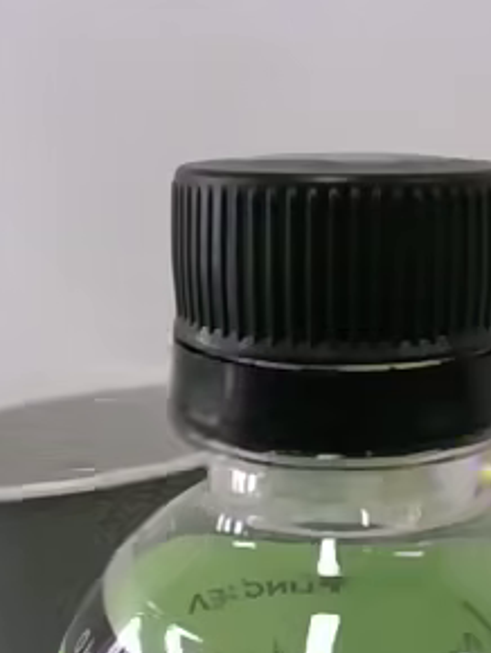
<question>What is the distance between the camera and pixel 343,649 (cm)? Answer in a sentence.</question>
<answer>The range from the camera to pixel 343,649 is 11 cm.</answer>
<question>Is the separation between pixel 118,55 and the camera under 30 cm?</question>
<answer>No.</answer>
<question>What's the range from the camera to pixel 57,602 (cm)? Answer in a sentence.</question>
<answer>The distance between the camera and pixel 57,602 comes out to 32 cm.</answer>
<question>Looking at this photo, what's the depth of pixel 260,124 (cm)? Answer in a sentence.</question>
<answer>Judging by eye, pixel 260,124 is 44 cm from the camera.</answer>
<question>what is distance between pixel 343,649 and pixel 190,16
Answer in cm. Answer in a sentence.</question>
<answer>A straight line from pixel 343,649 to pixel 190,16 would be 38 cm long.</answer>
